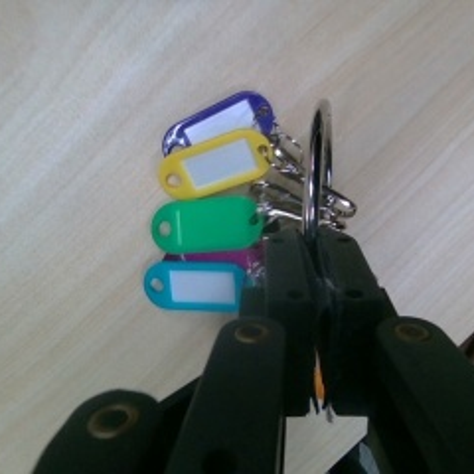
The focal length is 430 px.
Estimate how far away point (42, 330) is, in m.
0.18
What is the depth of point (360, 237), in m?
0.20
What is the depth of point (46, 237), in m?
0.18
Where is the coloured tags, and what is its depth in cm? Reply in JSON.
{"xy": [210, 226], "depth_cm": 17.8}
